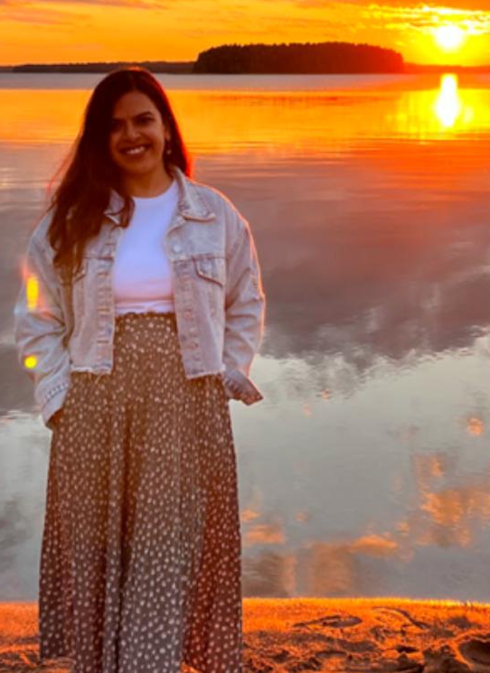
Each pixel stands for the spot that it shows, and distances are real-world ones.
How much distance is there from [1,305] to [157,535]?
654cm

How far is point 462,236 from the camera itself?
1248 centimetres

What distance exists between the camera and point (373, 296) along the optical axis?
31.2 feet

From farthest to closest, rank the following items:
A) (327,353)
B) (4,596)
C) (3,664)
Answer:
1. (327,353)
2. (4,596)
3. (3,664)

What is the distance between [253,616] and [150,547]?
3.86ft

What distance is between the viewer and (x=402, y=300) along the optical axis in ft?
30.9

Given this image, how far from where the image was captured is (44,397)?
10.1 feet

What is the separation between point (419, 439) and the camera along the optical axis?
5.93 meters

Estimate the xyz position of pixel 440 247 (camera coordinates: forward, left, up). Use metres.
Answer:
(11.81, -2.09, 0.95)

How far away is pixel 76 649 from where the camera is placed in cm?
313

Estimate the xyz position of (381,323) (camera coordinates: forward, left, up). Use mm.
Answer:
(8550, -1059, 98)

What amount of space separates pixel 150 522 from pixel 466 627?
1517 millimetres

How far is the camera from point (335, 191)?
1616 centimetres

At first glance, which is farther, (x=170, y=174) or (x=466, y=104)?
(x=466, y=104)

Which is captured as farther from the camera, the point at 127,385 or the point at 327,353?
the point at 327,353

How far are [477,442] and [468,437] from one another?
0.08 meters

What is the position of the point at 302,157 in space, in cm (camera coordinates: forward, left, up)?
(2079, -108, 337)

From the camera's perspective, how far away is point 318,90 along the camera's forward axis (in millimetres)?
77107

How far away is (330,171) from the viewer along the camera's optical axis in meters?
18.8

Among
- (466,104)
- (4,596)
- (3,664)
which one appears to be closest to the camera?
(3,664)

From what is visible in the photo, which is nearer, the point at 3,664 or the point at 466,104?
the point at 3,664

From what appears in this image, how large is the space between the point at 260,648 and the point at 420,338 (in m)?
4.51

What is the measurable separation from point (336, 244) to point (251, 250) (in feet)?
28.3
